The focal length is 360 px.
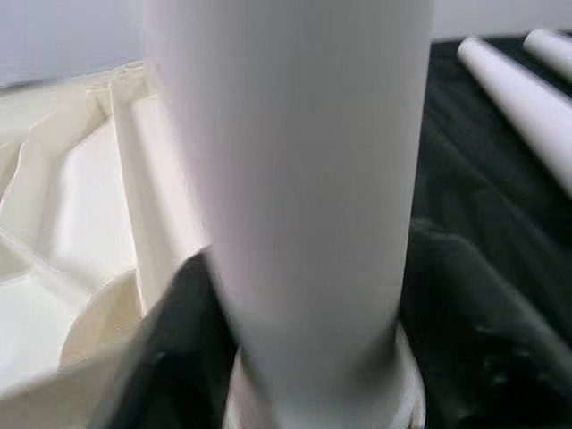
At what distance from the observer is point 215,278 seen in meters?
0.065

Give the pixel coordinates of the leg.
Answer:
[295,179]

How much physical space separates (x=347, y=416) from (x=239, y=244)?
0.044m

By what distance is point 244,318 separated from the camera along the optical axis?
2.47 inches

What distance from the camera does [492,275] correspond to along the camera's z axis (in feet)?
0.201

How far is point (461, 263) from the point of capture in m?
0.061

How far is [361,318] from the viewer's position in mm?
60

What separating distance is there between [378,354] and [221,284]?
0.104ft

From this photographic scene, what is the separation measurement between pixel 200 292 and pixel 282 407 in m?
0.030

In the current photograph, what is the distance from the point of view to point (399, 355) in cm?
7.0

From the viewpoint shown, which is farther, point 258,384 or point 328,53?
point 258,384

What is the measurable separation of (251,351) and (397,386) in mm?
31

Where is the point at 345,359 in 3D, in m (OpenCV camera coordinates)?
(0.010, 0.026, 0.064)

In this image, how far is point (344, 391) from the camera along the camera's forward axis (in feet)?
0.224

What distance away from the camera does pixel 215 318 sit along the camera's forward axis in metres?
0.063

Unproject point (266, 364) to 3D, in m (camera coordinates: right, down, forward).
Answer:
(-0.004, 0.028, 0.067)
